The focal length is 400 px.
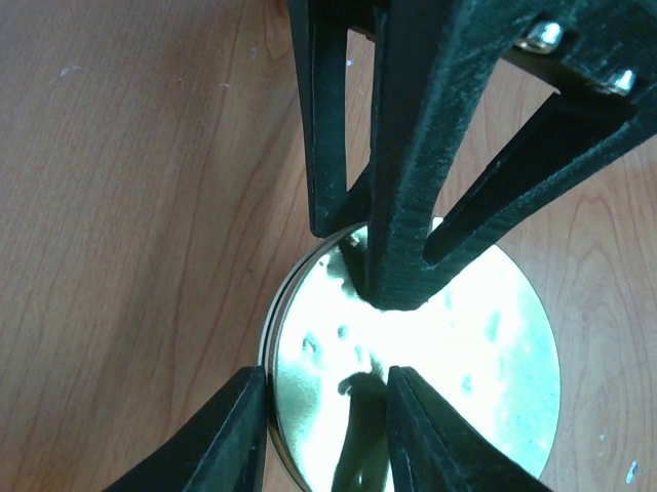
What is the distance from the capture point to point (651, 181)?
22.2 centimetres

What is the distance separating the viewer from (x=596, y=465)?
17.5 centimetres

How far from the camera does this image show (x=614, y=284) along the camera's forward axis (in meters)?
0.200

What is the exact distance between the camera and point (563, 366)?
0.603 feet

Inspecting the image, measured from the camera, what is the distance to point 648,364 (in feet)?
0.632

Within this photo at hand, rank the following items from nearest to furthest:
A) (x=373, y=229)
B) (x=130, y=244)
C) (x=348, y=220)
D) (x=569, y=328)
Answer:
1. (x=373, y=229)
2. (x=348, y=220)
3. (x=130, y=244)
4. (x=569, y=328)

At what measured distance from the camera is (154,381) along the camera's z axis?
5.91 inches

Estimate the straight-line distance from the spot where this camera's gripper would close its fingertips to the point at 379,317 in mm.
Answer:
22

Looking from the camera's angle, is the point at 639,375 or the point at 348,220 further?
the point at 639,375

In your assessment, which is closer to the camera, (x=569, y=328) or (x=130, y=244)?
(x=130, y=244)

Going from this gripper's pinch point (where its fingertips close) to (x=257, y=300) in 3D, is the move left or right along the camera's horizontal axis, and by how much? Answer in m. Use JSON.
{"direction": "left", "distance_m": 0.028}

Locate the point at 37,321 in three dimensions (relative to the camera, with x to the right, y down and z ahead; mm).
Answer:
(-107, 27, 147)

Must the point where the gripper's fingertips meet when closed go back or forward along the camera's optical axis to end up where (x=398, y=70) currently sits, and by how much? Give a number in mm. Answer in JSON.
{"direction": "back", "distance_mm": 28}

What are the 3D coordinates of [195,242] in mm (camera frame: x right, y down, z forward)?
(-53, -2, 166)

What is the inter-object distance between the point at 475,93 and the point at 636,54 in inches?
1.11

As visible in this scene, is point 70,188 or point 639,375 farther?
point 639,375

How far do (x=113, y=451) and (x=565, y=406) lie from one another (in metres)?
0.188

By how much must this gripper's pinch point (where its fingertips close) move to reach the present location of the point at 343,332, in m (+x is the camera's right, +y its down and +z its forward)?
(0.004, -0.014, 0.001)

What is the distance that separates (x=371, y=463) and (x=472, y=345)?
0.040 metres

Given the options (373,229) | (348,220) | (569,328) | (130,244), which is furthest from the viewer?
(569,328)

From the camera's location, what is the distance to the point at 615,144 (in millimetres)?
79

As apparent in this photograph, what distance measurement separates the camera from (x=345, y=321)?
9.7 cm

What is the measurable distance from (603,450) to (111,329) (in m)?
0.216

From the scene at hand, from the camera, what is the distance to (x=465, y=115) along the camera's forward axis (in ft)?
0.209

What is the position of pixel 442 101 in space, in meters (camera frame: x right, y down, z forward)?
(0.018, -0.023, 0.062)

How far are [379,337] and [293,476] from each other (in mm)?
37

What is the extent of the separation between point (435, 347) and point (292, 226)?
3.59 inches
